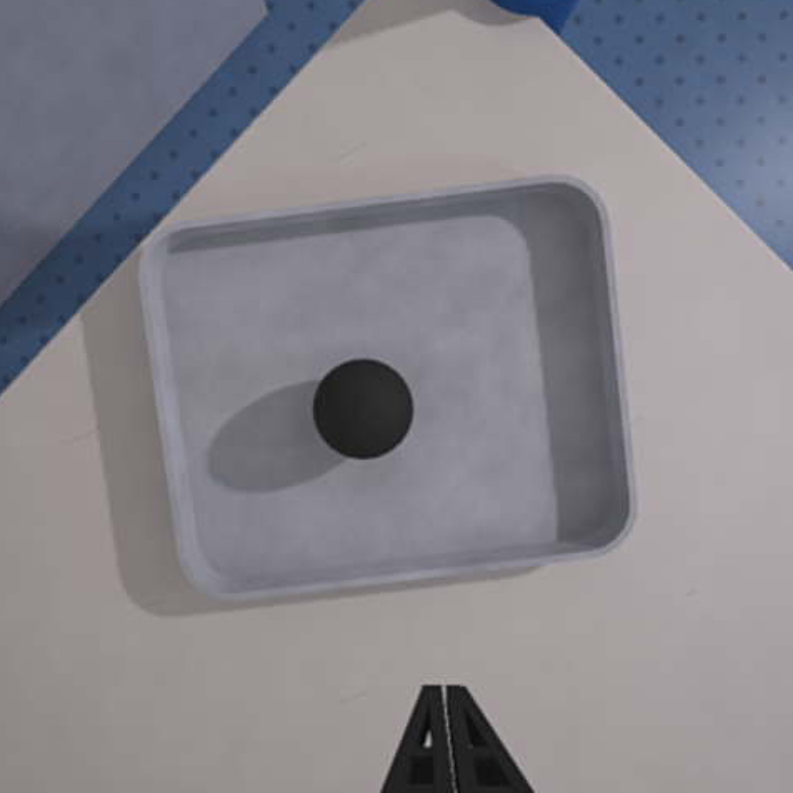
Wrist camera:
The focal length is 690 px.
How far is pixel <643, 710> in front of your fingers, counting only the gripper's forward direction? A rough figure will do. 36 centimeters
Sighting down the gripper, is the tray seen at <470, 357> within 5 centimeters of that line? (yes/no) No
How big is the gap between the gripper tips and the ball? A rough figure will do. 29 centimeters
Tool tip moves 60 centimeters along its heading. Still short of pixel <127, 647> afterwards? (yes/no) No
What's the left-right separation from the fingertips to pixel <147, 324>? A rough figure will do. Left 18 centimeters
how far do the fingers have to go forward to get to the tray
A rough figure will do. 36 centimeters
